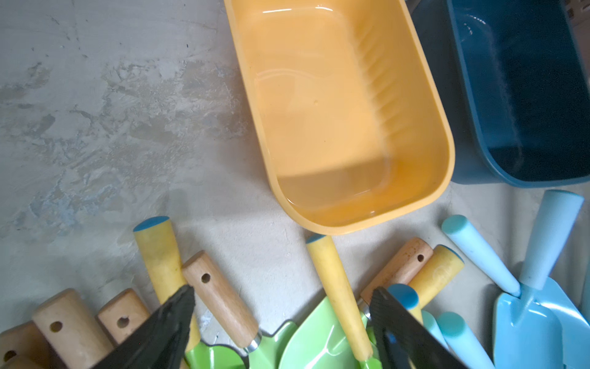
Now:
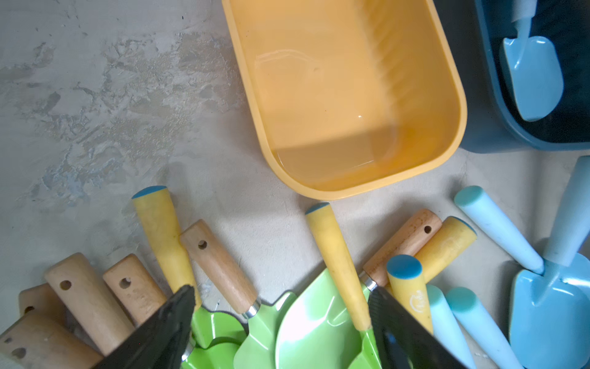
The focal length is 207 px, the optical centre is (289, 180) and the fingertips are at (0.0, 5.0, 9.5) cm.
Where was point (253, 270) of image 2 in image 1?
[253, 300]
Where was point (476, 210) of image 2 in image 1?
[461, 238]
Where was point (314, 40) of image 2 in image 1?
[314, 74]
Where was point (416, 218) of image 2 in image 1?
[409, 246]
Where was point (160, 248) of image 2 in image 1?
[161, 283]
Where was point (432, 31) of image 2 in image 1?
[423, 78]
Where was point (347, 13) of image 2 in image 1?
[343, 50]
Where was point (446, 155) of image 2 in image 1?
[438, 192]
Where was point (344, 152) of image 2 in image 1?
[342, 182]
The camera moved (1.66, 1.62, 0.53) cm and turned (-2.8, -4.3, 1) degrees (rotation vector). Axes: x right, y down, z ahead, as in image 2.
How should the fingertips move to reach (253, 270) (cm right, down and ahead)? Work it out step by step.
In image 1: (253, 300)
Lens distortion: small
Without the rotation = (253, 300) rotated by (2.8, 4.3, -1) degrees = (271, 286)
Shift in x = 271 - 253 = 18 px
Pixels from centre = 271 - 289 = -18 px
Depth = (focal length · move right - pixels from centre · move ahead) / shift = (207 · 1.66 - (-18) · 0.53) / 18 = (343.62 - (-9.54)) / 18 = 353.16 / 18 = 19.6 cm
Right of the camera ≈ -3.4 cm
Down from the camera ≈ 8.0 cm
From the fingertips = (right, down, depth) - fingertips = (-3.4, 8.0, 19.6) - (0.0, 5.0, 9.5) = (-3.4, 3.0, 10.1) cm
Between the fingers? no
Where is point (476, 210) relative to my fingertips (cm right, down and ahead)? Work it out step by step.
In image 1: (461, 238)
Lens distortion: small, but non-square pixels can throw off triangulation
Depth ≈ 19.5 cm
Right of the camera ≈ 17.7 cm
Down from the camera ≈ 2.7 cm
From the fingertips = (right, down, depth) - fingertips = (17.7, 2.7, 19.5) - (0.0, 5.0, 9.5) = (17.7, -2.3, 10.0) cm
Between the fingers? no
